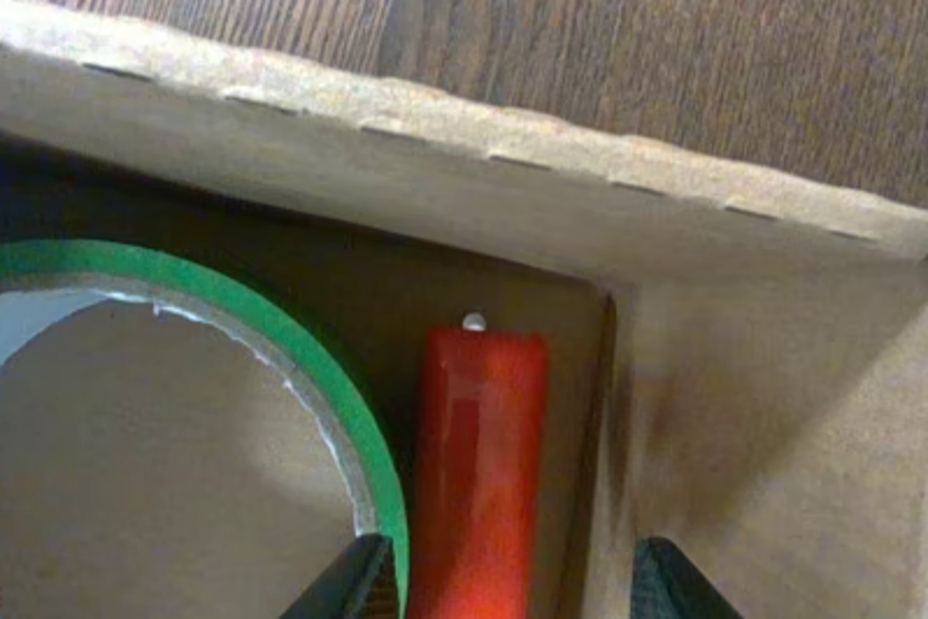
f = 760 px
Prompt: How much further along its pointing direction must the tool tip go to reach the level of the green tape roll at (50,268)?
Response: I'd say 1.7 centimeters.

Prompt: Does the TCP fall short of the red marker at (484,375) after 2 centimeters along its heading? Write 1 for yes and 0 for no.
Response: 1

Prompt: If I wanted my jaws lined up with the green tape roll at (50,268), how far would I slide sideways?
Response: Best guess: 6.0 centimeters to the left.

